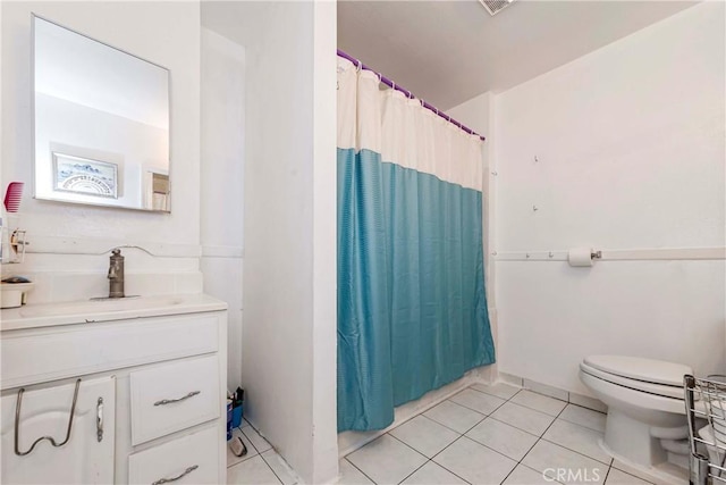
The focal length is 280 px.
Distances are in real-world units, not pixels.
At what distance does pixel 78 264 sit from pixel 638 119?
2.84 m

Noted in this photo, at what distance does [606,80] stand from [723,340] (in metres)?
1.55

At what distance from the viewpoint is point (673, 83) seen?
1539 millimetres

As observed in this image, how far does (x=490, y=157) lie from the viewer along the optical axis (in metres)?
2.23

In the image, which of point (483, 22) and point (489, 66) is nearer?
point (483, 22)

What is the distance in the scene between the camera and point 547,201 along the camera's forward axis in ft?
6.44

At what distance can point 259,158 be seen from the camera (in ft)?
4.99

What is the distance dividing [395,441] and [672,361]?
153cm

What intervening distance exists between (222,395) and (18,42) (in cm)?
145

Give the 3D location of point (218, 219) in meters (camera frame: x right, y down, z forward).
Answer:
(-0.82, -0.13, 1.61)

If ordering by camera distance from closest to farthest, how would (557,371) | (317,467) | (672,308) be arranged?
(317,467) < (672,308) < (557,371)

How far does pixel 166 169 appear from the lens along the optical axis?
125cm

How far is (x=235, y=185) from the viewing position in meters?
1.67

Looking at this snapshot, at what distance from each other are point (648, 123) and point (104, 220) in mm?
2765

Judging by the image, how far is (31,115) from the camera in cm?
100

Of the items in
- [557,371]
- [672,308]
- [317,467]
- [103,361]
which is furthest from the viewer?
[557,371]

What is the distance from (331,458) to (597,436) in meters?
1.38

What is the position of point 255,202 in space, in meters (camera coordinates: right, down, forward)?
(-0.59, -0.22, 1.54)

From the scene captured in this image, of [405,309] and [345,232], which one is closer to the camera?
[345,232]

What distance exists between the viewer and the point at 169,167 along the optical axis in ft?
4.12

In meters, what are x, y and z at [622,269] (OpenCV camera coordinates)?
(1.53, 0.16, 1.66)

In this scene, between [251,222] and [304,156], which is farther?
[251,222]

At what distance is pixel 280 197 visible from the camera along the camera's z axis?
133 cm
